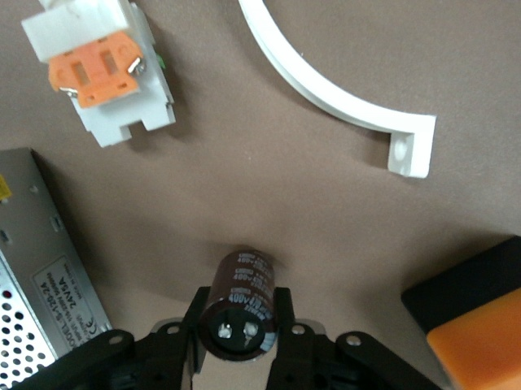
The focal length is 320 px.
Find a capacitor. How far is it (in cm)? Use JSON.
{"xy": [245, 302], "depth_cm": 11.9}
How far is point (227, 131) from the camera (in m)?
0.145
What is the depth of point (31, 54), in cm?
13.7
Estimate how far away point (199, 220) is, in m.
0.157
